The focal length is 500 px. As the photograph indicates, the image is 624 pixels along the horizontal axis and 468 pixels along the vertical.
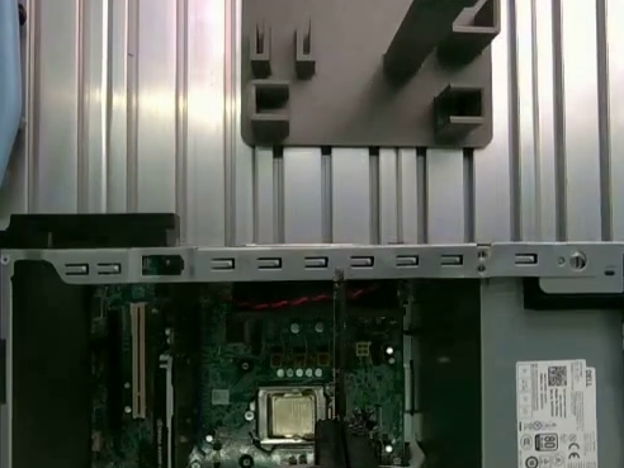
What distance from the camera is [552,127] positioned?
1.396ft

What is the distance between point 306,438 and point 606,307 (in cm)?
23.7

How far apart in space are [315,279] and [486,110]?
258mm

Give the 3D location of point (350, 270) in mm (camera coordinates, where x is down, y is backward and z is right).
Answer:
(18, -241, 18)

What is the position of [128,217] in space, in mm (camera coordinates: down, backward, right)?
(-9, -271, -99)

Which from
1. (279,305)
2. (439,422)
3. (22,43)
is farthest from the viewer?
(22,43)

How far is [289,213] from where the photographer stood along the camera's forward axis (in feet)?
1.349

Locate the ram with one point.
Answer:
(340, 338)

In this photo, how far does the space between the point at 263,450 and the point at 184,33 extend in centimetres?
34.2

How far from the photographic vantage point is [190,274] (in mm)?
237

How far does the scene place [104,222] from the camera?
10.51 inches

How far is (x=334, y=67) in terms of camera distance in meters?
0.412

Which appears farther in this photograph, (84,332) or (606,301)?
(84,332)

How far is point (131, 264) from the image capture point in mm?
235

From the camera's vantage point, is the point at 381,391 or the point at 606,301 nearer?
the point at 606,301

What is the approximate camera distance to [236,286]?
25.6cm

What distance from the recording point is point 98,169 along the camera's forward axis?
405 millimetres

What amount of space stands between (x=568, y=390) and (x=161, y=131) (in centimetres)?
34.0
